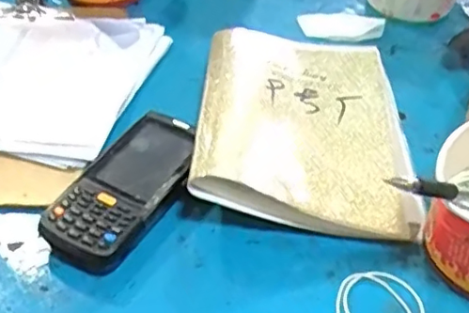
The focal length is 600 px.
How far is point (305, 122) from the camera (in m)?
0.497
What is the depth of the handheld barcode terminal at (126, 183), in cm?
46.3
